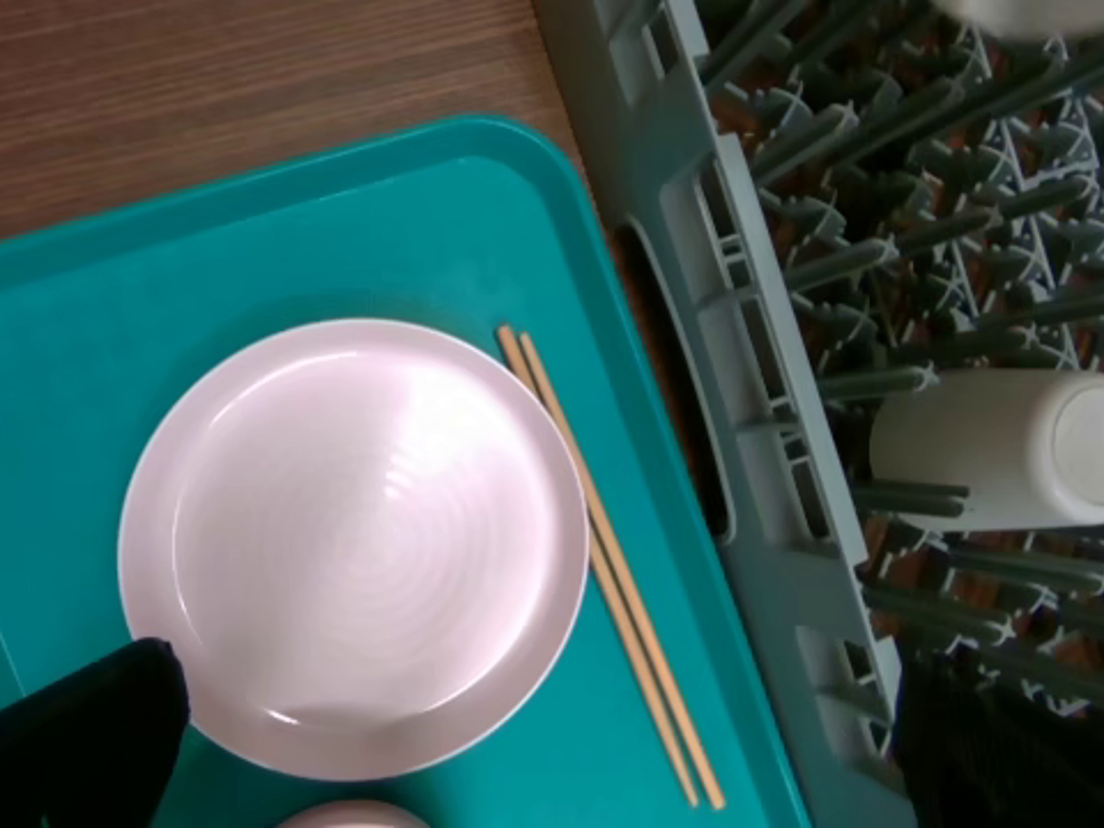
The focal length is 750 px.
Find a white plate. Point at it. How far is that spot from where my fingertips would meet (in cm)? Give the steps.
Where the fingertips would meet: pixel (535, 680), depth ≈ 9.5 cm
White plate: pixel (353, 555), depth ≈ 31.8 cm
Ahead = object depth − fingertip depth = 31.8 − 9.5 = 22.3 cm
Right of the fingertips ≈ -8.0 cm
Down from the fingertips ≈ 2.6 cm
Distance = √(ahead² + right² + down²) = √(22.3² + (-8.0)² + 2.6²) = 23.8 cm
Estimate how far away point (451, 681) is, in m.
0.324
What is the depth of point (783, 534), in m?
0.307
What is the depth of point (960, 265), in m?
0.381
